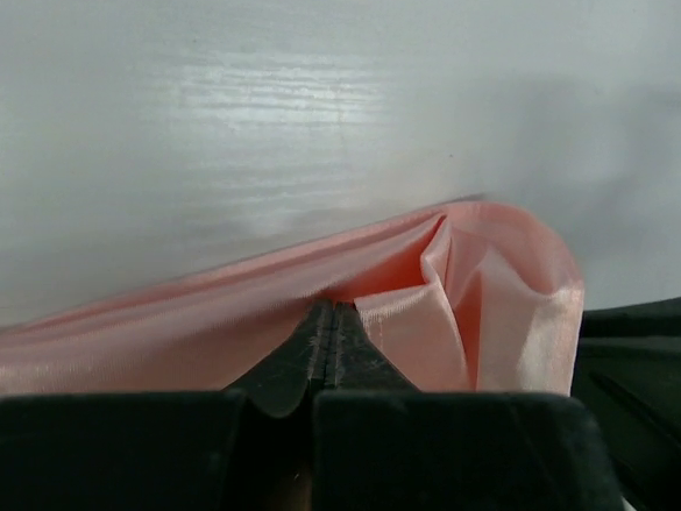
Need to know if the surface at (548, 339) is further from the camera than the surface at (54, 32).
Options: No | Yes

Yes

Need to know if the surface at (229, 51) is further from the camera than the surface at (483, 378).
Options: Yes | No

No

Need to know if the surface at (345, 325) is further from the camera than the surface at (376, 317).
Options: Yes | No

No

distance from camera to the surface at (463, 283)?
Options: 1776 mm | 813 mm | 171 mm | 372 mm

171 mm

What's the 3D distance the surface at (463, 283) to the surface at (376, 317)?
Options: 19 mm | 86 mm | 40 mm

40 mm

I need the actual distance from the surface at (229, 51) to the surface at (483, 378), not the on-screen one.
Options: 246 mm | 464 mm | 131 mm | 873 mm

131 mm

